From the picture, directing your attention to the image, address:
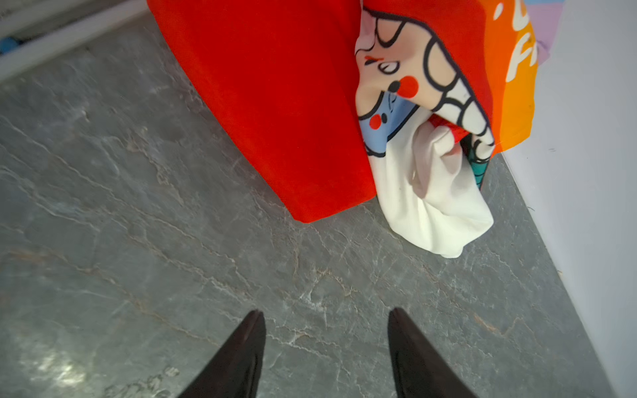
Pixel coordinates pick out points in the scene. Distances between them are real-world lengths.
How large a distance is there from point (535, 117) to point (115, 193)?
45.3 cm

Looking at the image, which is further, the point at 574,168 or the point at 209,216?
the point at 574,168

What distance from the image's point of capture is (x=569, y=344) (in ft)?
1.304

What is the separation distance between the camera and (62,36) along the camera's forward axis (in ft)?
0.407

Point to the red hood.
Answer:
(276, 103)

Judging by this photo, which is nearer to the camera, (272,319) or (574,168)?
(272,319)

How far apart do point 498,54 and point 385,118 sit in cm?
9.3

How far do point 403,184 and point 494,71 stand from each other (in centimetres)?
10.4

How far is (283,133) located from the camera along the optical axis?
144mm

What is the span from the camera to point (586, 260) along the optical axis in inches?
15.05

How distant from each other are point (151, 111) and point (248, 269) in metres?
0.115

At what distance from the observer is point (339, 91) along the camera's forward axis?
164 millimetres

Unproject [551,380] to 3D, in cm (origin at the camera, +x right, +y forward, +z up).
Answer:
(37.1, 36.1, -27.9)

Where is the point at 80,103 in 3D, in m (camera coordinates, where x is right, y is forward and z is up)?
(-0.136, 0.126, 0.049)

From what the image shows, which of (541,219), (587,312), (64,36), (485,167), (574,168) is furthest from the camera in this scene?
(587,312)

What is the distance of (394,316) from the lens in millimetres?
92

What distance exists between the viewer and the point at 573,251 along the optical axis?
1.266 feet

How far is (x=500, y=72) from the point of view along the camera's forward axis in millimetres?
172
